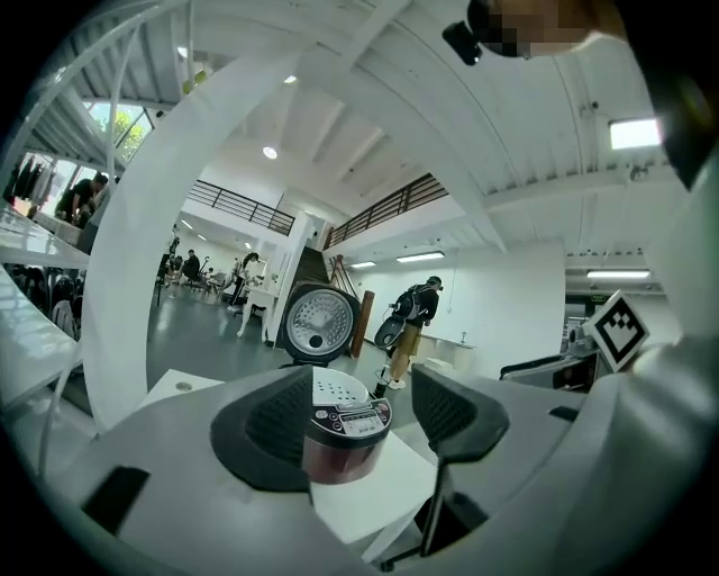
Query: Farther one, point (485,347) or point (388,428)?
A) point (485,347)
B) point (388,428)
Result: A)
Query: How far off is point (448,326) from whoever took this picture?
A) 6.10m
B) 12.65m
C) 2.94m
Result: C)
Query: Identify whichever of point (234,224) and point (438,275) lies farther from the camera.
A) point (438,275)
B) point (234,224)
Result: B)
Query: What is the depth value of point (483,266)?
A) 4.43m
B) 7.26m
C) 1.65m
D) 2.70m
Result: D)
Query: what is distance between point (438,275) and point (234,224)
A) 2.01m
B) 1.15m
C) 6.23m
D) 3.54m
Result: C)
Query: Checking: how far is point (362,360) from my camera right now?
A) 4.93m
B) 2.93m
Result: B)
